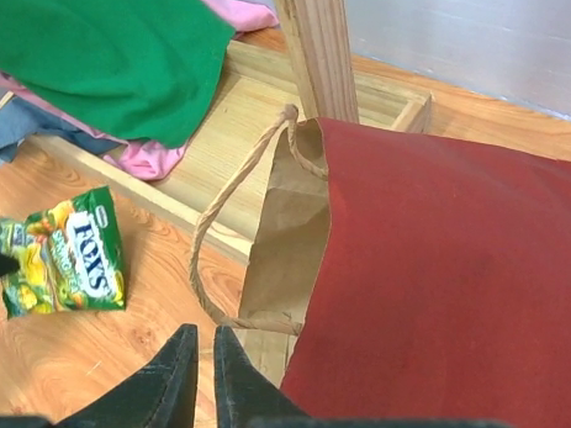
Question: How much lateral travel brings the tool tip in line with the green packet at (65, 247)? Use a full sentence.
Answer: The TCP must translate sideways to align with the green packet at (65, 247), by 17.1 centimetres to the left.

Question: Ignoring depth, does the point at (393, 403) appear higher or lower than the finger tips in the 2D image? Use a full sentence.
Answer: In the 2D image, the point at (393, 403) appears lower than the finger tips.

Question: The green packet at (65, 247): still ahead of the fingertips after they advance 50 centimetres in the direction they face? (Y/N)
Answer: N

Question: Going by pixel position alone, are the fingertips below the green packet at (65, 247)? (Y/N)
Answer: Y.

